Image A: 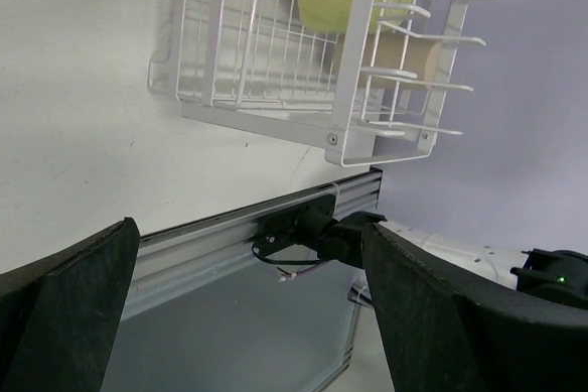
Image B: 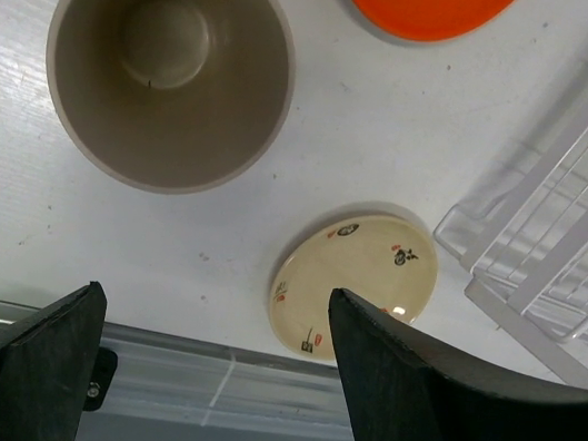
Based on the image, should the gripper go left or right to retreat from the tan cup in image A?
left
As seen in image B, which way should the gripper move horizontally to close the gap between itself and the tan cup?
left
